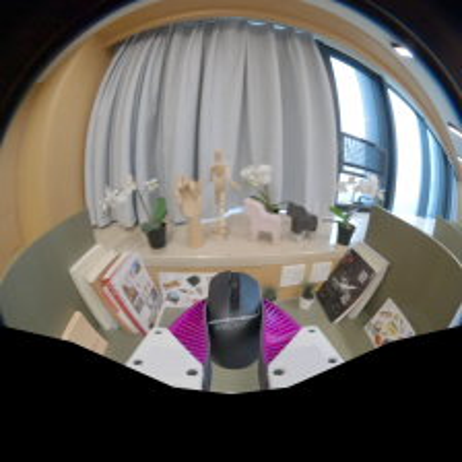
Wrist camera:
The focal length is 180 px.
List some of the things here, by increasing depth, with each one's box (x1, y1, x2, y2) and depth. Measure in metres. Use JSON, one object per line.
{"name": "red and white book", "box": [101, 252, 142, 334], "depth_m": 0.417}
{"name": "red and white book", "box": [105, 252, 163, 336], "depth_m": 0.450}
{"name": "white orchid plant", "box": [324, 175, 386, 229], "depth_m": 0.455}
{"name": "white orchid plant", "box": [101, 175, 167, 233], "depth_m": 0.496}
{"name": "black book", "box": [318, 248, 377, 324], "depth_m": 0.509}
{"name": "wooden hand model", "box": [173, 175, 204, 248], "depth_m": 0.537}
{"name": "small potted plant", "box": [140, 198, 167, 248], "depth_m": 0.567}
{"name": "small potted plant", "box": [262, 285, 276, 303], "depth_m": 0.575}
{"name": "small potted plant", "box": [299, 283, 316, 309], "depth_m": 0.584}
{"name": "illustrated white card", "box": [159, 272, 214, 307], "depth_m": 0.591}
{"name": "black animal figurine", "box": [287, 202, 318, 235], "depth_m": 0.593}
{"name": "small potted plant", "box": [324, 206, 357, 245], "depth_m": 0.596}
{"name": "pink animal figurine", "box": [243, 198, 280, 245], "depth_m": 0.609}
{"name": "wooden mannequin figure", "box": [210, 148, 241, 235], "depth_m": 0.629}
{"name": "white orchid plant", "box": [241, 165, 278, 212], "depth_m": 0.633}

